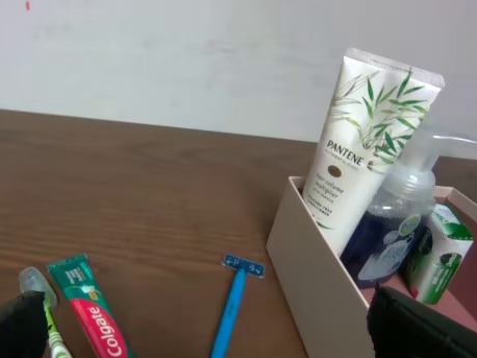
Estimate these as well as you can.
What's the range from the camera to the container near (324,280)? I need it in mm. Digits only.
244
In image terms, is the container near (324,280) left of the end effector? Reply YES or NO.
NO.
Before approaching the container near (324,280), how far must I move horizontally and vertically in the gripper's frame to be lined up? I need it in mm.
right by 89 and down by 96
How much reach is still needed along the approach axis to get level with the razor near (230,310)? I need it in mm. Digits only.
136
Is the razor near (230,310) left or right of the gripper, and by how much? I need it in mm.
right by 24
